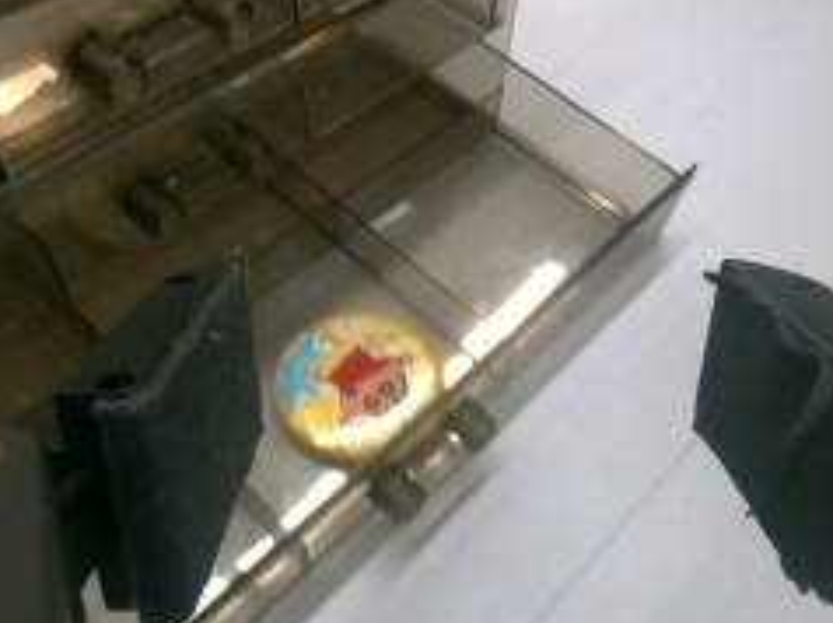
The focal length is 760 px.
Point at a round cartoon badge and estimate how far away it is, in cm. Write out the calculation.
Location: (362, 362)
Opposite edges: (292, 432), (412, 325)
Apparent span = sqrt((412 - 292)^2 + (432 - 325)^2) = 161 px
Physical span ≈ 4.4 cm
Depth = focal length * physical span / apparent span = 760 * 4.4 / 161 = 20.8 cm
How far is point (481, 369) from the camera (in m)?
0.176
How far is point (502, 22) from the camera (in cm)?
22.8
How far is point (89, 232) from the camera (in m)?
0.161
